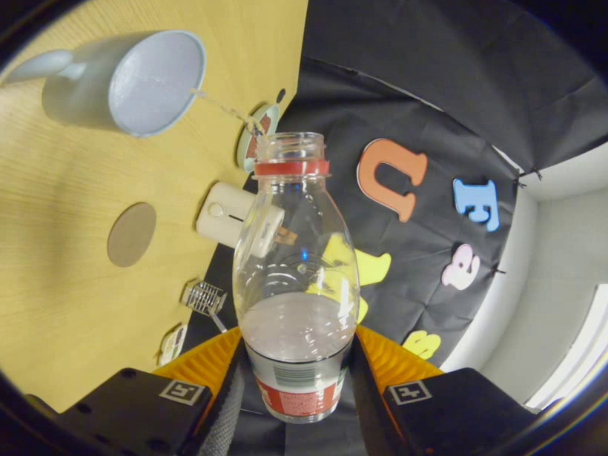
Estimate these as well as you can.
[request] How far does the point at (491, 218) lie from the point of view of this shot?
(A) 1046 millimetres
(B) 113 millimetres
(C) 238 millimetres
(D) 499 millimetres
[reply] A
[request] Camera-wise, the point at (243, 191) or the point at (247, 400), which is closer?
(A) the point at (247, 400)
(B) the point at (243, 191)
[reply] B
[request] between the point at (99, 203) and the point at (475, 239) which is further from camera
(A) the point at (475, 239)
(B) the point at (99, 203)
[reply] A
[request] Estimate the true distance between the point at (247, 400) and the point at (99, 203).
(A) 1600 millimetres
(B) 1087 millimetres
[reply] B
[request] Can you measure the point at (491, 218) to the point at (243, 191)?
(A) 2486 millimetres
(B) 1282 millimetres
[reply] B
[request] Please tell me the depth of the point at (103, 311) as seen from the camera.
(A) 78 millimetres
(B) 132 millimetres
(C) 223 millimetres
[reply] C
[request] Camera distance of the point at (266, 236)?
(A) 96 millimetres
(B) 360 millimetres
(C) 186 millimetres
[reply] A
